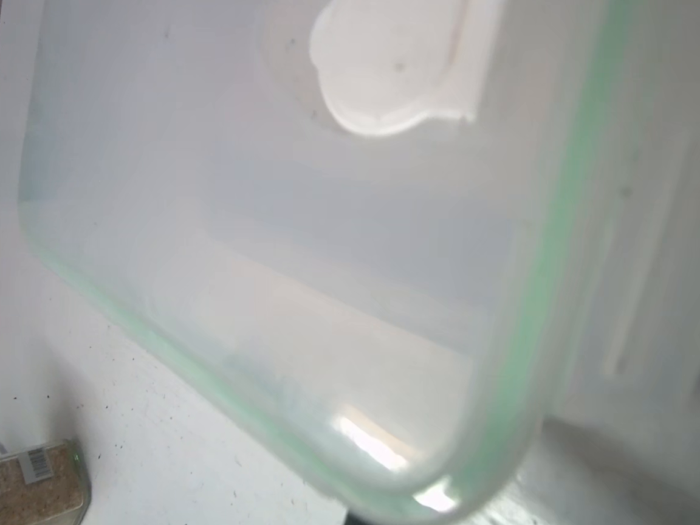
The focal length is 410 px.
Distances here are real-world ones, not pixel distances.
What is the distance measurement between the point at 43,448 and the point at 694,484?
34.9 centimetres

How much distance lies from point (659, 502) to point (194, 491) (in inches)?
7.90

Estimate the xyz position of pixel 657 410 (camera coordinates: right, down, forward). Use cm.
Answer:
(8.0, 3.6, 10.1)

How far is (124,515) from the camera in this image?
25.2 cm

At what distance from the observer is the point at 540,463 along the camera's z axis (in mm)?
117

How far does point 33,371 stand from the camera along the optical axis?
34.7 centimetres

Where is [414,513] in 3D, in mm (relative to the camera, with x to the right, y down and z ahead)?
(23, 81, 140)

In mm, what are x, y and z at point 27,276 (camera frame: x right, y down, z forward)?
(-278, 11, 367)

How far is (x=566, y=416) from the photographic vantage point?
0.373 ft

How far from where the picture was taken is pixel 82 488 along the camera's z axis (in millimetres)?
278

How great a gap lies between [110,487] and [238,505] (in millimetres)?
125

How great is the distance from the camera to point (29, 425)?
347 mm

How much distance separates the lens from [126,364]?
259 millimetres

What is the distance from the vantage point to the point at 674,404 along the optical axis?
99 mm

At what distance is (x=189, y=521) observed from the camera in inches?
8.41

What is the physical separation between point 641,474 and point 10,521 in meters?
0.32

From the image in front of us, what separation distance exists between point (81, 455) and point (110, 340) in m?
0.08
